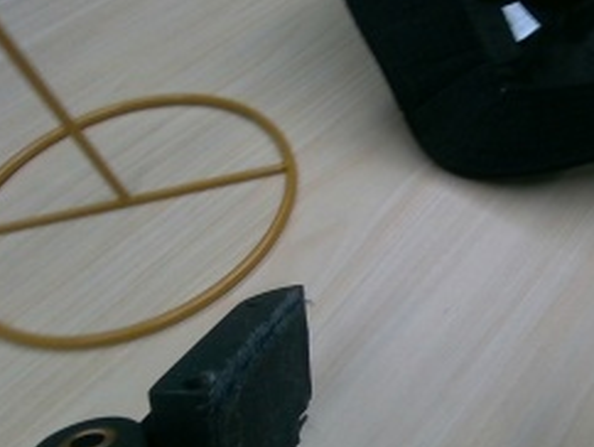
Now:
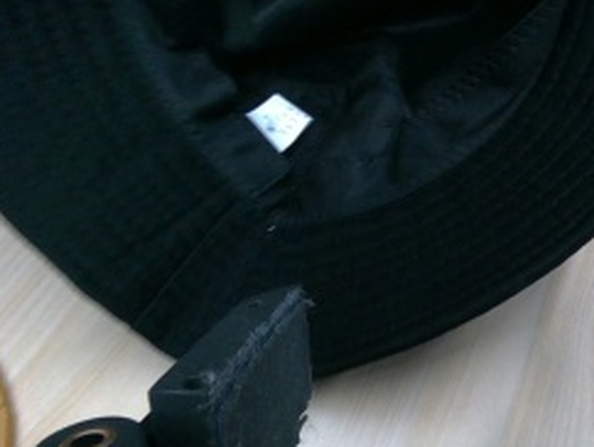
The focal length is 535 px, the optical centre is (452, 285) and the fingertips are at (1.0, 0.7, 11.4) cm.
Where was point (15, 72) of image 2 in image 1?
out of view
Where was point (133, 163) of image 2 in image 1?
[430, 9]
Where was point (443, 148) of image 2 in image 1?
out of view
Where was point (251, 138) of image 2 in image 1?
[501, 24]
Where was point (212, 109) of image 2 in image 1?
out of view
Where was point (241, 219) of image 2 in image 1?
[485, 76]
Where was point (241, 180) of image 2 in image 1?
[491, 48]
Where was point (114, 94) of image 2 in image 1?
out of view
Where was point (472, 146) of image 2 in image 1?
out of view
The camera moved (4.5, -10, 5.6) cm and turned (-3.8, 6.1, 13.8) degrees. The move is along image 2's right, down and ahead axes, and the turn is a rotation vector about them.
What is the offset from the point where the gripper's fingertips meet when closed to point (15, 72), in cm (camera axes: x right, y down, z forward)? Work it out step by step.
Match in image 1: out of view, so can't triangulate
Depth ≈ 17.7 cm
Right of the camera ≈ -14.6 cm
Down from the camera ≈ -7.1 cm
From the fingertips = (right, down, depth) - fingertips = (-14.6, -7.1, 17.7) - (1.0, 0.7, 11.4) = (-15.6, -7.8, 6.3) cm
Between the fingers? no
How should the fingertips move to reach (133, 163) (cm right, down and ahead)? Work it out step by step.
Match in image 1: (430, 9)
Lens distortion: small
Corrected for the turn = (430, 9) rotated by (3.8, -6.1, -13.8) degrees = (297, -21)
Disparity in y = -21 - 163 = -184 px
Pixels from centre = -21 - 285 = -306 px
Depth = (focal length * move down - pixels from centre * move ahead) / disparity = (535 * (-10) - (-306) * 5.6) / (-184) = (-5350 - (-1713.6)) / (-184) = -3636.4 / (-184) = 19.8 cm
Right of the camera = (x - centre x) * depth / focal length = (133 - 452) * 19.8 / 535 = -11.8 cm
Down from the camera = (y - centre y) * depth / focal length = (163 - 285) * 19.8 / 535 = -4.5 cm
From the fingertips = (right, down, depth) - fingertips = (-11.8, -4.5, 19.8) - (1.0, 0.7, 11.4) = (-12.8, -5.2, 8.4) cm
Between the fingers? no
